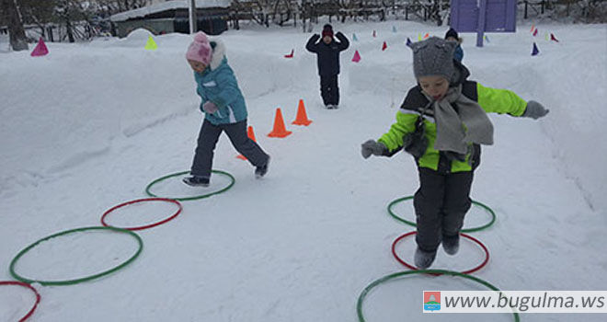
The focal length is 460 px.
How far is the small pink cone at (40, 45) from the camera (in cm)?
697.3
